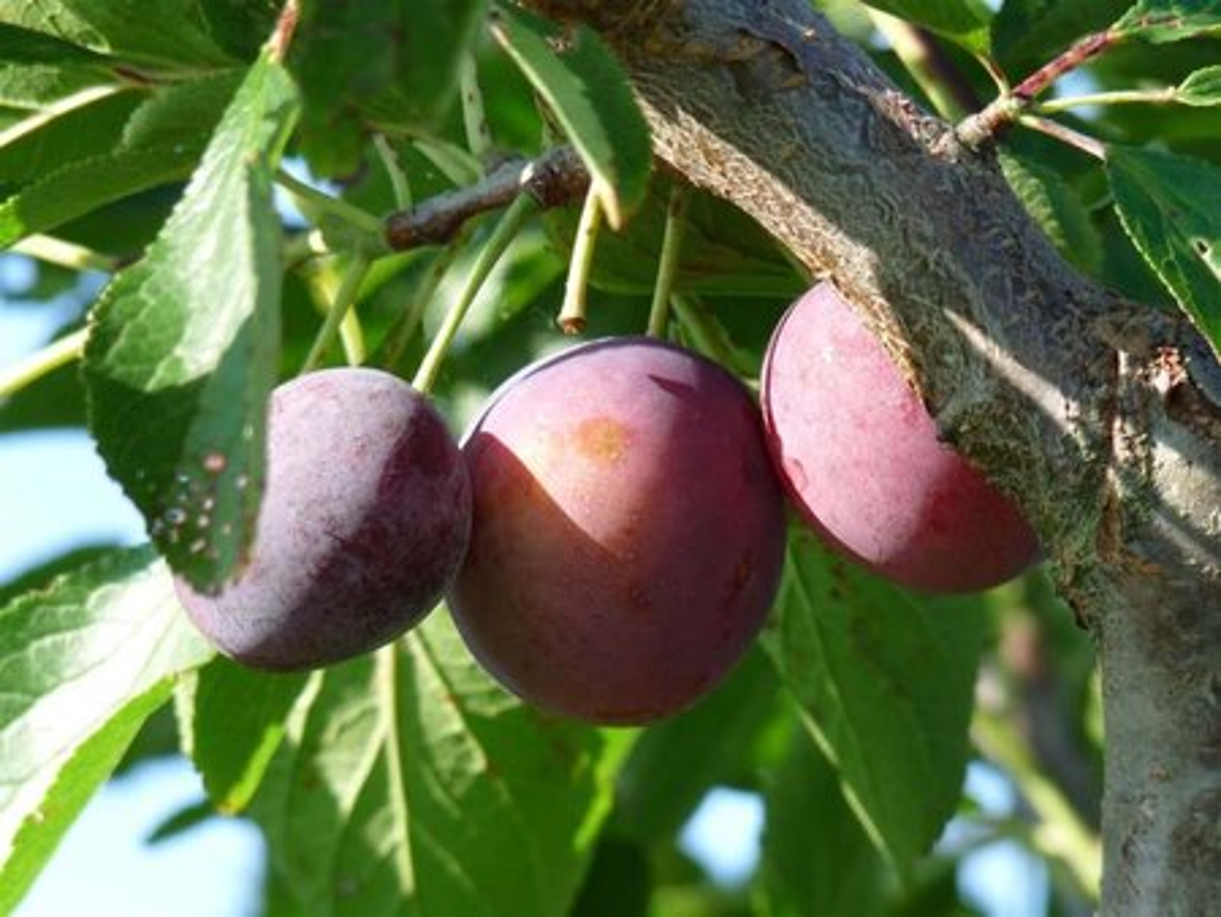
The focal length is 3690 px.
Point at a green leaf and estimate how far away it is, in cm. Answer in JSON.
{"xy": [199, 348], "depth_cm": 40.4}
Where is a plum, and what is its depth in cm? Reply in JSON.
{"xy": [617, 530], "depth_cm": 46.8}
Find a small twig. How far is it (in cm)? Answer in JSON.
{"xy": [487, 196], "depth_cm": 49.8}
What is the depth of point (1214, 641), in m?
0.438
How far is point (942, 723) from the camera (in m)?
0.607
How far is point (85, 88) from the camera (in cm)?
53.9
